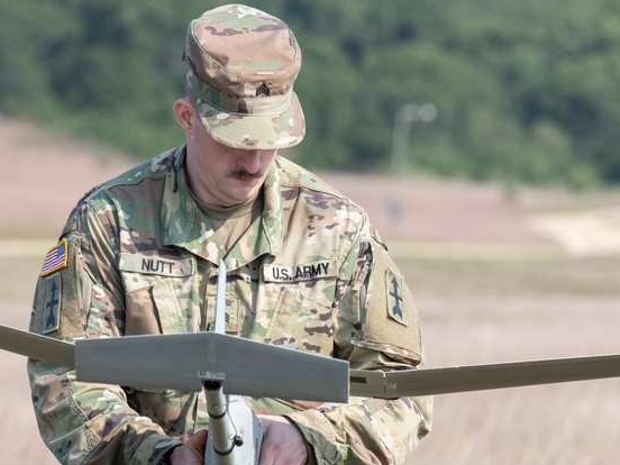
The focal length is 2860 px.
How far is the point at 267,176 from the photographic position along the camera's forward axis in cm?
582

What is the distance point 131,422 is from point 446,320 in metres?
36.5

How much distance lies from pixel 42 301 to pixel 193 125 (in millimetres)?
458

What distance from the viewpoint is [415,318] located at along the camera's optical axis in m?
5.88

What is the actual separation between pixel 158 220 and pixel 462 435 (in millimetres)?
10882

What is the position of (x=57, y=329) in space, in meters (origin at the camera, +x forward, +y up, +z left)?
(5.48, -0.19, 0.48)

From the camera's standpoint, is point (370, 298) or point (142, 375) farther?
point (370, 298)

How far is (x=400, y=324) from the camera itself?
225 inches

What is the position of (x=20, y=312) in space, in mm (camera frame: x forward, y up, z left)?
(40188, -1128, 4063)

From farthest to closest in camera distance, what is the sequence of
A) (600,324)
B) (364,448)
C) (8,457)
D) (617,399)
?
1. (600,324)
2. (617,399)
3. (8,457)
4. (364,448)

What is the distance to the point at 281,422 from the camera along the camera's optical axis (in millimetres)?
5302

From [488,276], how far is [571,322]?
1251 inches

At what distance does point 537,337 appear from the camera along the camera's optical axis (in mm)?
31378

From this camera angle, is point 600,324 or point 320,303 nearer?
point 320,303

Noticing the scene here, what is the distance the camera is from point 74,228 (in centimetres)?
571

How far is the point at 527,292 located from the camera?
63968 mm

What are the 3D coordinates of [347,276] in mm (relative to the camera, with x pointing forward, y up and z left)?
(5874, -91, -77)

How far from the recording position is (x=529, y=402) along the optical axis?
20.1m

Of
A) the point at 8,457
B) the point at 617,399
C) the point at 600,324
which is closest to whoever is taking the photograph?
the point at 8,457

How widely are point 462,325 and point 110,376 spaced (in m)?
33.7

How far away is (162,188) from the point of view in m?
5.88

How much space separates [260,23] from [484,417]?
12.8 meters

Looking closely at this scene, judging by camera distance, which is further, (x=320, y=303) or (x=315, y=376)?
(x=320, y=303)
